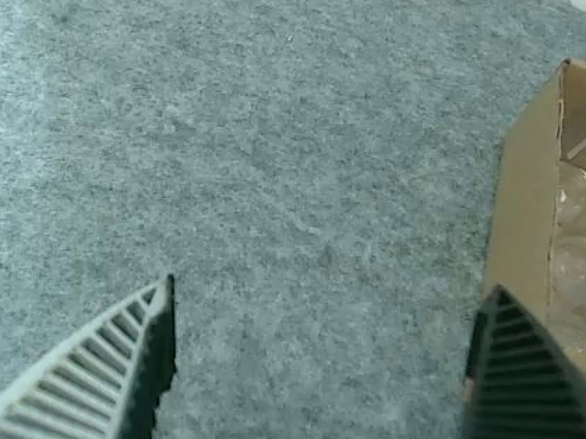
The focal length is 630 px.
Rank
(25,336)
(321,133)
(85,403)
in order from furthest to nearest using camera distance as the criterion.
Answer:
1. (321,133)
2. (25,336)
3. (85,403)

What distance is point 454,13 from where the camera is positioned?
39.5cm

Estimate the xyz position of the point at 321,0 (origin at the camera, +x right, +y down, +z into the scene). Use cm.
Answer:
(1.7, -12.8, 36.6)

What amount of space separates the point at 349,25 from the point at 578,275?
0.178 m

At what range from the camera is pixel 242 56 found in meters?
0.317

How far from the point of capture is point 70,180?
0.798 feet

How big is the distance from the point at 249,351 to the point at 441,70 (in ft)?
0.691

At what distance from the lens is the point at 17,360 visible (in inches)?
7.85

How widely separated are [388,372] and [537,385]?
138 mm

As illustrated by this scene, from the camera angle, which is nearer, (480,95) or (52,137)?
(52,137)

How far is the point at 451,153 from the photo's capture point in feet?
1.036

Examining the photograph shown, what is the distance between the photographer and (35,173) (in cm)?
24.1

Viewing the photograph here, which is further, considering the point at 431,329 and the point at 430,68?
the point at 430,68

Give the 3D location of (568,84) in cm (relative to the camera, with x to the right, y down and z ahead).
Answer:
(12.5, -6.2, 29.6)

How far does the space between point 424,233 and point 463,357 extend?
0.057 m

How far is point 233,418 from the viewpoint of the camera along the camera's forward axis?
0.208m

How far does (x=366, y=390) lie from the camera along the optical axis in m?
0.227

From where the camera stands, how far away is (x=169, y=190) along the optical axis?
0.253 meters

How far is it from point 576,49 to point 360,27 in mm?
146

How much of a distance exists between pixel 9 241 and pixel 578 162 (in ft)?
0.854

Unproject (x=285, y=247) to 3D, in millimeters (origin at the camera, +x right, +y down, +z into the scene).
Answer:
(-3, 11, 253)

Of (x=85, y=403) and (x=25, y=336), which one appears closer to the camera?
(x=85, y=403)

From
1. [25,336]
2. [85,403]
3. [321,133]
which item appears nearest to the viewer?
[85,403]
